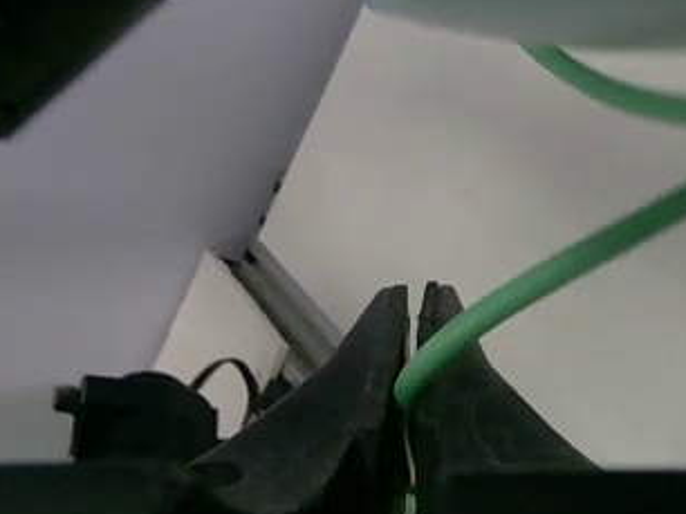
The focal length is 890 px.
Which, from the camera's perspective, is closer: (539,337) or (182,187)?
(539,337)

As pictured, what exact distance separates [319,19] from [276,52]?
43mm

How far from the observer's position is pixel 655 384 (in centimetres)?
32.9

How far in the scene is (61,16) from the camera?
17.9 centimetres

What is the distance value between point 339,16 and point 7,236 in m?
0.298

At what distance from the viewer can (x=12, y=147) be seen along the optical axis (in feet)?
2.137

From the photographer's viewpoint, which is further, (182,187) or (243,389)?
(182,187)

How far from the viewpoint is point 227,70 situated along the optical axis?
686 mm

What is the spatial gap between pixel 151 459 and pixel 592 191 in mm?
231

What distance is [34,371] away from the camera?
2.375ft

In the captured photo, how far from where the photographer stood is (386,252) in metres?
0.517

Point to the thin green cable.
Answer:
(628,239)

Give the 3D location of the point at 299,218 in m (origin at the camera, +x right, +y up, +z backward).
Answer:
(-0.029, 0.027, -0.622)

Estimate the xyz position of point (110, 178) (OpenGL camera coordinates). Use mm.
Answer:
(-172, 60, -686)

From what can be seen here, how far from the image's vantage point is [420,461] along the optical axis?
0.080 m

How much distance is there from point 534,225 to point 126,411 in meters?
0.205

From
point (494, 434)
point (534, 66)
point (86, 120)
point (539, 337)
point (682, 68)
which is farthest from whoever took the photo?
point (86, 120)

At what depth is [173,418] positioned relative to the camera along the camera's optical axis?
0.428 m
